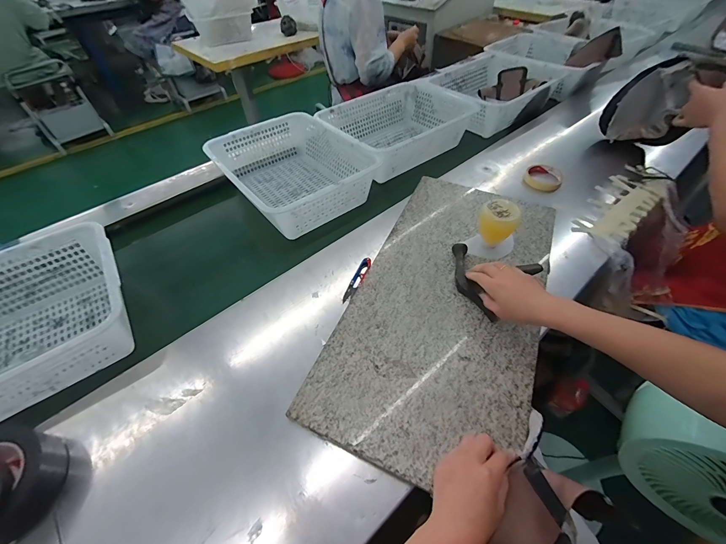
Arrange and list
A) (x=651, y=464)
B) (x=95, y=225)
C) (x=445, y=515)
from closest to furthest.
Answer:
(x=445, y=515) < (x=651, y=464) < (x=95, y=225)

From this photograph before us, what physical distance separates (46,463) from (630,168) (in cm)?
129.0

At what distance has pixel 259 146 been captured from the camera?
2.954 feet

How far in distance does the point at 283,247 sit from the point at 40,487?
1.687 ft

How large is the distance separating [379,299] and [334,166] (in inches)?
18.88

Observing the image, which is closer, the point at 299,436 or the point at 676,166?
the point at 299,436

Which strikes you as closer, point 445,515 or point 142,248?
point 445,515

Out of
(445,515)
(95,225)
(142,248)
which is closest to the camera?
(445,515)

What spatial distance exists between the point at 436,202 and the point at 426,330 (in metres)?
0.325

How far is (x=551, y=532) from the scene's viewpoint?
33.6cm

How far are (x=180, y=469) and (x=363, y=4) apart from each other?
1.471 metres

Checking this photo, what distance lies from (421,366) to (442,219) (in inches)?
13.16

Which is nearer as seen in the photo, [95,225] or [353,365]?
[353,365]

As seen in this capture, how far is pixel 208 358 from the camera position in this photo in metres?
0.508

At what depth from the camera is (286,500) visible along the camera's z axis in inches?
15.45

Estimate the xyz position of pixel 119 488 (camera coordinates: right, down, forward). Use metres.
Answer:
(-0.305, 0.273, 0.401)

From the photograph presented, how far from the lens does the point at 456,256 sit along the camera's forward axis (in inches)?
23.49

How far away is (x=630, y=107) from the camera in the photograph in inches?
32.28

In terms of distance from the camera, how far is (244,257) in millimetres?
695

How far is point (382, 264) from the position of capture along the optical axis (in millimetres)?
598

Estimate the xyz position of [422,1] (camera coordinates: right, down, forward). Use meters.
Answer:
(0.313, -1.433, 1.688)

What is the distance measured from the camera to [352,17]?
1.198 m

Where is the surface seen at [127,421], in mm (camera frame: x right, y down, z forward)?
(-333, 211, 450)
